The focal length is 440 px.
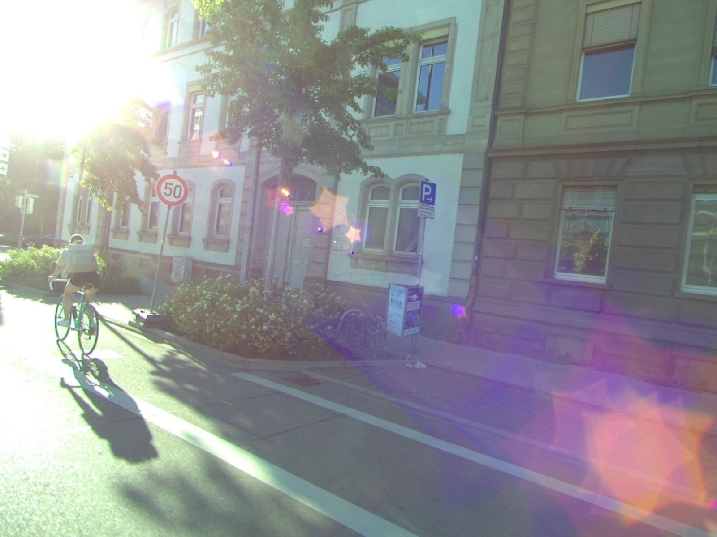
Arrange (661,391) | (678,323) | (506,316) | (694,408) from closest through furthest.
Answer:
1. (694,408)
2. (661,391)
3. (678,323)
4. (506,316)

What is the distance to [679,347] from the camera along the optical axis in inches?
302

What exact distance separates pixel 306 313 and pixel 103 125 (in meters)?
10.1

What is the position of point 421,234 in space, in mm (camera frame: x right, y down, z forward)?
(1608, -823, 11203)

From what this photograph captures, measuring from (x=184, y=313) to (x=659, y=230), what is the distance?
8.80 meters

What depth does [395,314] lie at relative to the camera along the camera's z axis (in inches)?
325

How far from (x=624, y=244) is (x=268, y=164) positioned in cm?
1089

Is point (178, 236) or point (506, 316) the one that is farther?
point (178, 236)

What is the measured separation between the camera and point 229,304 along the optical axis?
24.7 ft

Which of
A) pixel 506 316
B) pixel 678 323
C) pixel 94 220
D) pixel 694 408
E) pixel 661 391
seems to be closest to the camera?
pixel 694 408

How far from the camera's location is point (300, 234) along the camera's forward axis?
14.5m

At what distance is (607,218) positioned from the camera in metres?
8.76

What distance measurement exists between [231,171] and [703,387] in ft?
48.3

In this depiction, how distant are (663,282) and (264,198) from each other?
38.8ft

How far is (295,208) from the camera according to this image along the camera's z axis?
1472 cm

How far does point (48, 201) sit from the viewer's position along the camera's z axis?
1580 inches

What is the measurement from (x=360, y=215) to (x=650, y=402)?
821 cm

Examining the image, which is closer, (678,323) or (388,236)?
(678,323)

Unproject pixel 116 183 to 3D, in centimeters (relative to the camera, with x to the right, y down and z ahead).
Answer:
(-727, -246, 1385)

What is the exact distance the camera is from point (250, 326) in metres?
7.21

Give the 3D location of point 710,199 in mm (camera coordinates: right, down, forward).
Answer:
(6423, -1212, 7739)

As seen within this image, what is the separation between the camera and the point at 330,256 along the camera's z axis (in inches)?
513

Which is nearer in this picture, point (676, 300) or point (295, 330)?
point (295, 330)
